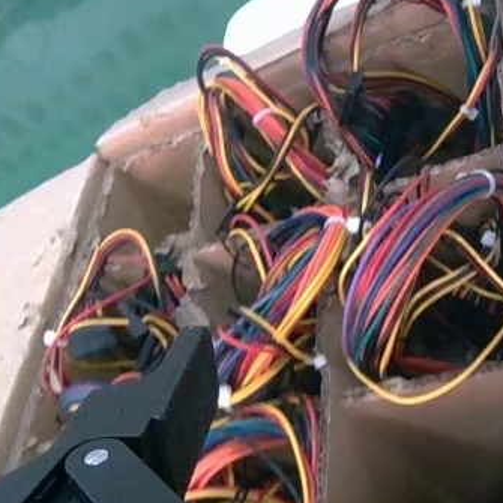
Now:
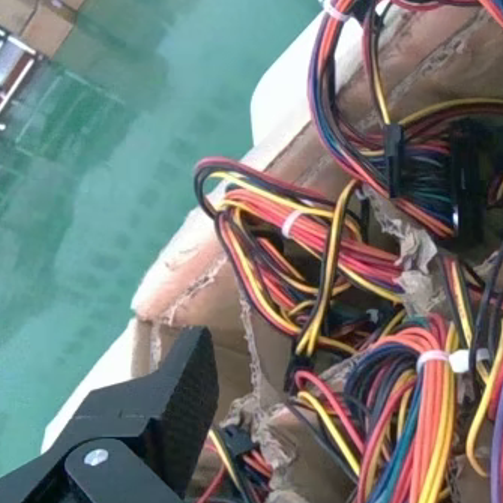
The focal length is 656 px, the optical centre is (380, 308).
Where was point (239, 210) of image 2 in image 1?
[224, 93]
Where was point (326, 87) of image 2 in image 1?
[319, 29]
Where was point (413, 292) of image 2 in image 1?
[334, 192]
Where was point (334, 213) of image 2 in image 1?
[295, 121]
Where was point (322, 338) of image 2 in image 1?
[256, 206]
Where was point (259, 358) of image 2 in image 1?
[200, 209]
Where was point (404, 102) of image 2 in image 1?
[371, 62]
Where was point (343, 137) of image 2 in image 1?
[319, 70]
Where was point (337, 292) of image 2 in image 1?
[278, 178]
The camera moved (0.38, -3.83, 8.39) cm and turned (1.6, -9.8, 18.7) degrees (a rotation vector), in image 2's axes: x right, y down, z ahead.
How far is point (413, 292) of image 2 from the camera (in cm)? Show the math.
Match in image 1: (334, 192)
Lens distortion: small
Without the rotation = (334, 192) rotated by (-1.6, 9.8, -18.7) degrees = (413, 213)
Parallax in y = 213 - 292 = -79 px
Pixels from centre = 213 - 308 = -95 px
Depth = (focal length * move down - pixels from centre * move ahead) / parallax = (656 * (-3.83) - (-95) * 8.39) / (-79) = (-2512.48 - (-797.05)) / (-79) = -1715.43 / (-79) = 21.7 cm
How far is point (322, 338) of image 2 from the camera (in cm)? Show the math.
Match in image 1: (256, 206)
Lens distortion: small
Without the rotation = (256, 206) rotated by (-1.6, 9.8, -18.7) degrees = (345, 252)
Parallax in y = 252 - 338 = -86 px
Pixels from centre = 252 - 308 = -56 px
Depth = (focal length * move down - pixels from centre * move ahead) / parallax = (656 * (-3.83) - (-56) * 8.39) / (-86) = (-2512.48 - (-469.84)) / (-86) = -2042.64 / (-86) = 23.8 cm
